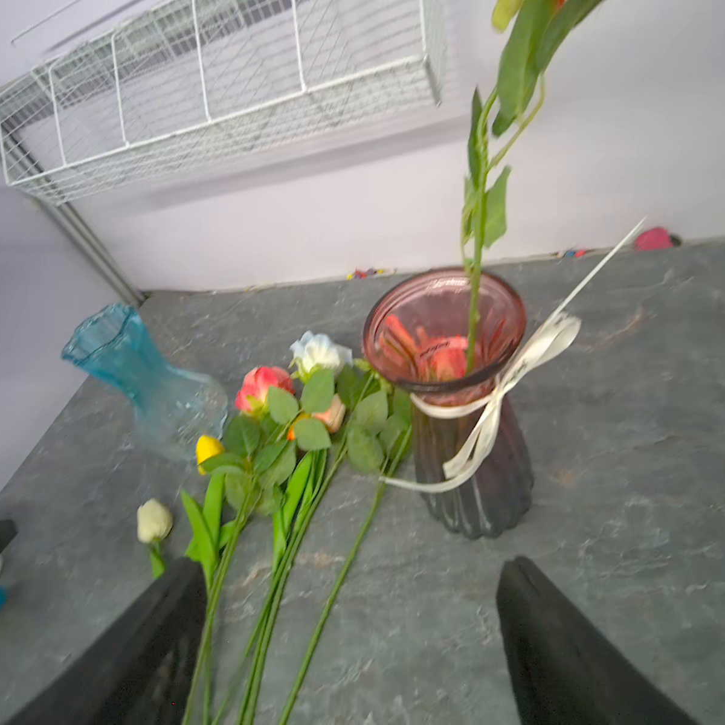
Viewing the camera frame through a mirror by mistake, on which side of the gripper would the maroon vase seem to be, left or right? Answer: left
If the gripper must avoid moving toward the maroon vase, should it shift right or left in the camera image? Answer: left
